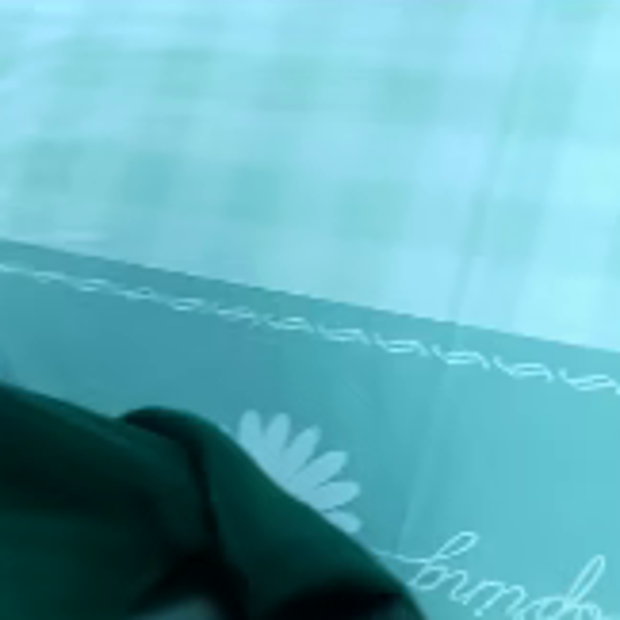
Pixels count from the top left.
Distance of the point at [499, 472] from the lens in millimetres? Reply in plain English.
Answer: The depth of the point at [499, 472] is 482 millimetres.
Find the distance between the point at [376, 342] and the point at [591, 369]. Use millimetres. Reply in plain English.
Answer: The point at [591, 369] lies at a distance from the point at [376, 342] of about 119 millimetres.
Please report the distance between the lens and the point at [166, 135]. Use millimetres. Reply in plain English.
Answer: In camera coordinates, the point at [166, 135] has a depth of 600 millimetres.
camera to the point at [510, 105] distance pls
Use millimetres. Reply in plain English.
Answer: From where the picture was taken, the point at [510, 105] is about 541 millimetres away.
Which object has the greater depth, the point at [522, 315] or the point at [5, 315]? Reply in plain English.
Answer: In terms of distance to the camera, between the point at [522, 315] and the point at [5, 315] the larger belongs to the point at [5, 315].
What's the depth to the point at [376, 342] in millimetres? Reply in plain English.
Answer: As far as I can tell, the point at [376, 342] is 523 millimetres from the camera.
